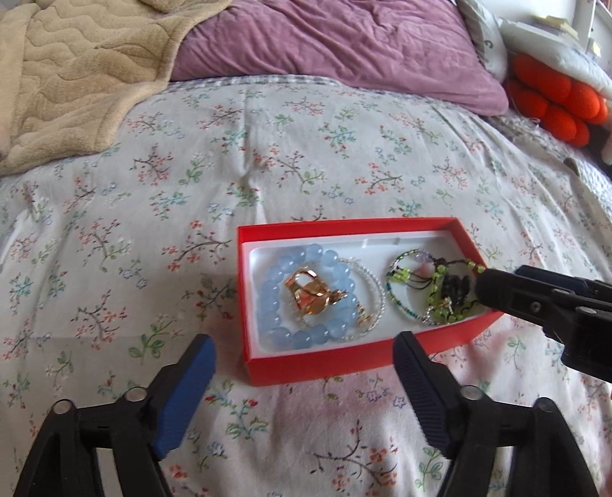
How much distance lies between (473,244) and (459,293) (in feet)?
0.151

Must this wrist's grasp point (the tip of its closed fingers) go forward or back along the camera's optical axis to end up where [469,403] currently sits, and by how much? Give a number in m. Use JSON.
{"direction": "back", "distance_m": 0.065}

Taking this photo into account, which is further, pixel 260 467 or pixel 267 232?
pixel 267 232

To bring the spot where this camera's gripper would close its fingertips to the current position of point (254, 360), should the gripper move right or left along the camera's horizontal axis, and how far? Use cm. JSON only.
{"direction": "left", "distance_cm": 2.5}

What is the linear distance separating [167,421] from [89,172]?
1.193ft

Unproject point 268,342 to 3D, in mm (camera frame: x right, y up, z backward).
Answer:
(-22, -48, -153)

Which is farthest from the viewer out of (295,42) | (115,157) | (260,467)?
(295,42)

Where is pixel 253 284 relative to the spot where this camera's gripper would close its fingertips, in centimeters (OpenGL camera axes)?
(-3.4, 1.8, -4.5)

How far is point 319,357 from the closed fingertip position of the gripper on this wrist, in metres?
0.021

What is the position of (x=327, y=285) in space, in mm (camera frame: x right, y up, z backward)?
(13, -18, -181)

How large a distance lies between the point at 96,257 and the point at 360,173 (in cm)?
29.7

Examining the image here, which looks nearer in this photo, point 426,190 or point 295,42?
point 426,190

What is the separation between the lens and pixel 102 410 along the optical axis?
58 mm

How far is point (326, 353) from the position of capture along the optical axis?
13.7cm

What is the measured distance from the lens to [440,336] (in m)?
0.159

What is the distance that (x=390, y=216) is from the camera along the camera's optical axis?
27.9 centimetres

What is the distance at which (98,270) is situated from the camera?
0.206 meters

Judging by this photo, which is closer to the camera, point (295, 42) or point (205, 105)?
point (205, 105)

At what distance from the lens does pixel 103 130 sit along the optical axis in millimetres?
283

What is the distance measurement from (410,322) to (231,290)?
136 mm

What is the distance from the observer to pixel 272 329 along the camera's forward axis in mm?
158

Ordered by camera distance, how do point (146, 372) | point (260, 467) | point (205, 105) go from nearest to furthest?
point (260, 467)
point (146, 372)
point (205, 105)

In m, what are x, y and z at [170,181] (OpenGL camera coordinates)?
(-0.159, 0.088, -0.292)

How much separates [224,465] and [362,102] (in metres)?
0.461

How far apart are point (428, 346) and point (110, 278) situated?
259 mm

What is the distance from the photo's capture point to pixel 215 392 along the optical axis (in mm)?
158

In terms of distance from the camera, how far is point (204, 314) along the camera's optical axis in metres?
0.194
